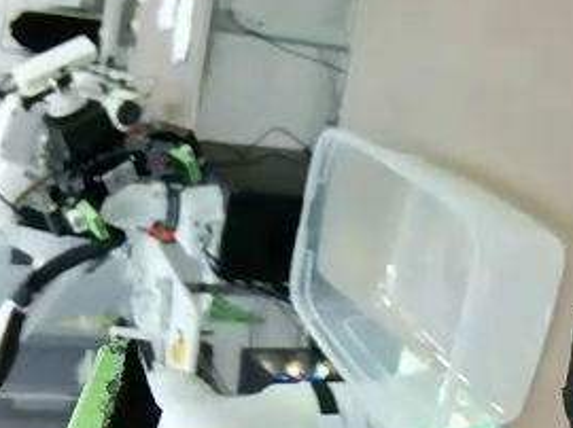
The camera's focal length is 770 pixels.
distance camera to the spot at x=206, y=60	168.9 centimetres
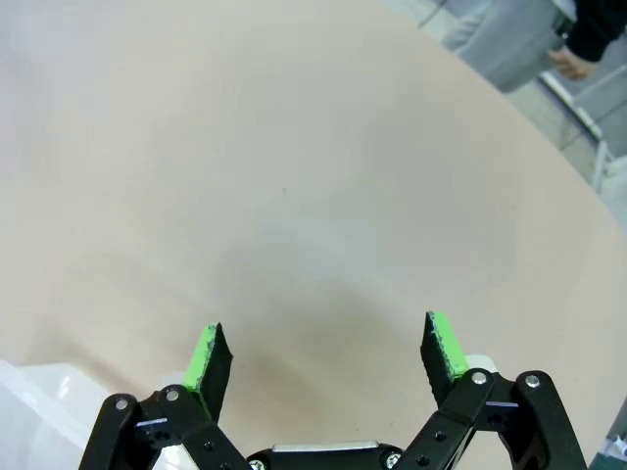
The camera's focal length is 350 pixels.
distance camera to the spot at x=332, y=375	24.2 centimetres
